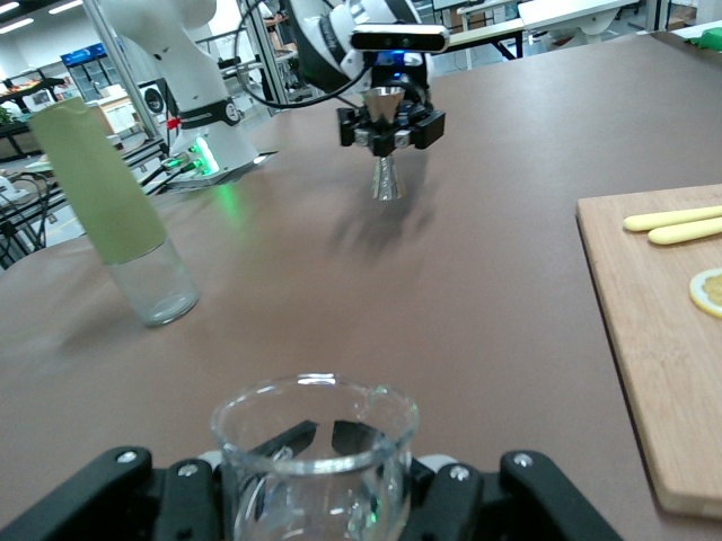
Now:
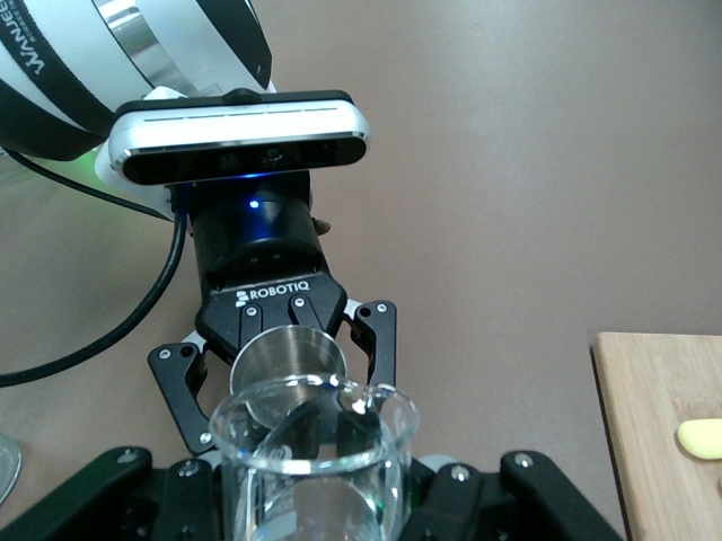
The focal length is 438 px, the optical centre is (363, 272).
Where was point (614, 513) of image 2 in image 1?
[585, 274]
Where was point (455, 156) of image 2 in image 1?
[486, 153]
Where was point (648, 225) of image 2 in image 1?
[624, 164]
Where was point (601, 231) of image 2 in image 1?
[590, 170]
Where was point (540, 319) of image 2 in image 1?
[542, 209]
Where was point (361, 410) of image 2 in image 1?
moved
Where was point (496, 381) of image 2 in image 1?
[509, 236]
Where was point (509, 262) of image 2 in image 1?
[521, 190]
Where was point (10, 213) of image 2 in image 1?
[182, 214]
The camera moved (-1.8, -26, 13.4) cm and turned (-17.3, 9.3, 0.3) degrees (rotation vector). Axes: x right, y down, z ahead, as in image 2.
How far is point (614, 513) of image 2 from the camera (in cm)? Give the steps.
Same point in image 1: (585, 274)
Lens distortion: small
With the camera's turn undone = (585, 274) rotated by (17.3, -9.3, -0.3) degrees = (509, 141)
Parallax in y = 141 − 513 = -372 px
Pixels from centre = 141 − 272 = -131 px
Depth = (focal length × move down − pixels from centre × move ahead) ÷ parallax = (438 × (-26) − (-131) × 13.4) ÷ (-372) = (-11388 − (-1755.4)) ÷ (-372) = -9632.6 ÷ (-372) = 25.9 cm
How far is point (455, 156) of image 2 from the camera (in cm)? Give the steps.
Same point in image 1: (486, 153)
Lens distortion: small
With the camera's turn undone = (486, 153) rotated by (17.3, -9.3, -0.3) degrees = (422, 0)
Parallax in y = 0 − 156 = -156 px
Pixels from centre = 0 − 272 = -272 px
Depth = (focal length × move down − pixels from centre × move ahead) ÷ parallax = (438 × (-26) − (-272) × 13.4) ÷ (-156) = (-11388 − (-3644.8)) ÷ (-156) = -7743.2 ÷ (-156) = 49.6 cm
